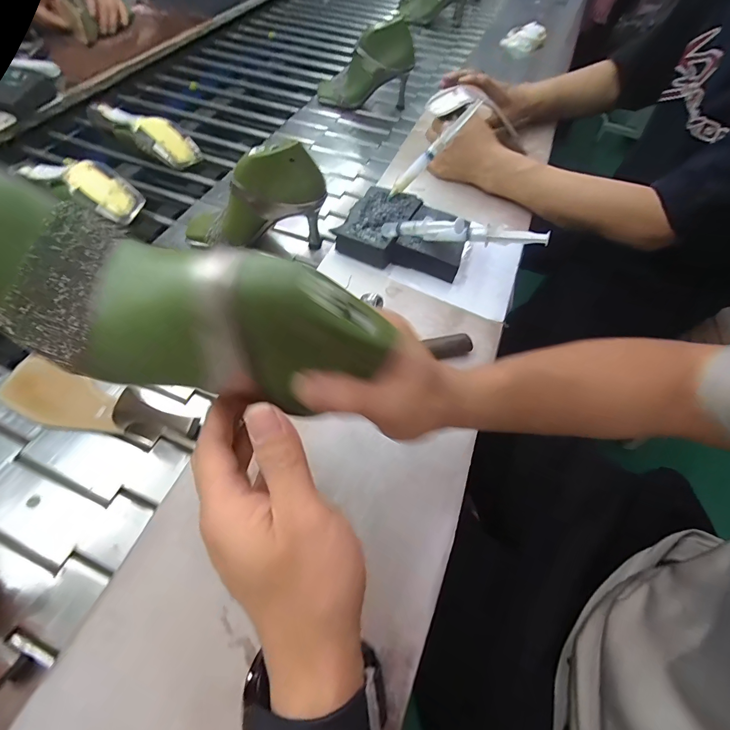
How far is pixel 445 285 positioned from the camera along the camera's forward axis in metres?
0.49

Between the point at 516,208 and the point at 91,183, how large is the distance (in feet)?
2.19

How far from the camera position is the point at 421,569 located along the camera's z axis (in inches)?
12.53

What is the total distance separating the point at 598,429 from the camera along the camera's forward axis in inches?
12.95

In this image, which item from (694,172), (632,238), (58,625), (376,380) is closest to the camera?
(376,380)

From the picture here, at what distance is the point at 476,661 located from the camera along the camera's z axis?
0.43 metres

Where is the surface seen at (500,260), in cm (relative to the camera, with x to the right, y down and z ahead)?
(18.7, -14.5, 50.9)

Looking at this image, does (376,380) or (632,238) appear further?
(632,238)

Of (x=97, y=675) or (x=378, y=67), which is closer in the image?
(x=97, y=675)

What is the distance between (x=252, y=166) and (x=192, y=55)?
34.59 inches

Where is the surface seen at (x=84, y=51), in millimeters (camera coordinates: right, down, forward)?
(-681, -762, 894)

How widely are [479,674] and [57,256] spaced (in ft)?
1.79

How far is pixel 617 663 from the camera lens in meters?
0.29

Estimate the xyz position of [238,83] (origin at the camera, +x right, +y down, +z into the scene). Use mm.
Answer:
(-326, -724, 947)

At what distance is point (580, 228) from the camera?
0.56m

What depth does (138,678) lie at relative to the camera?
267mm

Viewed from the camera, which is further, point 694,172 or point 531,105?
point 531,105

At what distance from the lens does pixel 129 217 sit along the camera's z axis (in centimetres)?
57.9

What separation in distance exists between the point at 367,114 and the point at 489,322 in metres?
0.67

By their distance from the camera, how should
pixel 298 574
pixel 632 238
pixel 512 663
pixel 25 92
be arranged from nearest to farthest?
pixel 298 574 < pixel 512 663 < pixel 632 238 < pixel 25 92

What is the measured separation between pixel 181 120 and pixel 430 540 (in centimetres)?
97.9

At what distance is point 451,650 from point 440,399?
14.36 inches

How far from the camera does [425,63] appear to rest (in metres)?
1.02
